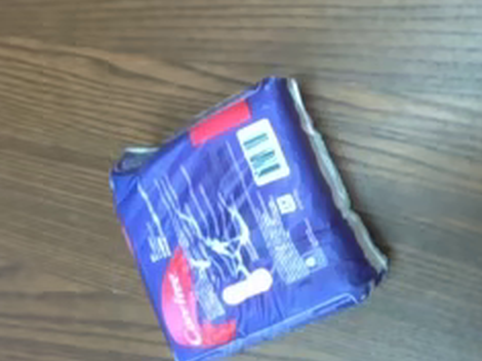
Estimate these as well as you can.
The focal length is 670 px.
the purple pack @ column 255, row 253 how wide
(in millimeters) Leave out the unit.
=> 126
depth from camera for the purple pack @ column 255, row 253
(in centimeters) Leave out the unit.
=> 35.6
